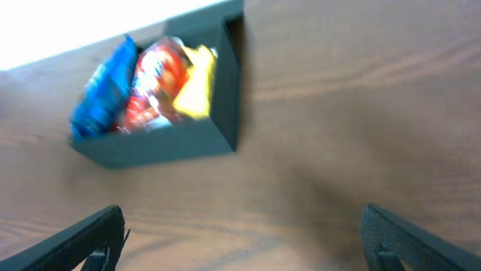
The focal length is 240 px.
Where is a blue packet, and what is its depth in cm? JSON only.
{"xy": [98, 111], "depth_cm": 29.9}
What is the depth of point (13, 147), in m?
0.495
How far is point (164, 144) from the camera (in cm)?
29.4
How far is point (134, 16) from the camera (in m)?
0.634
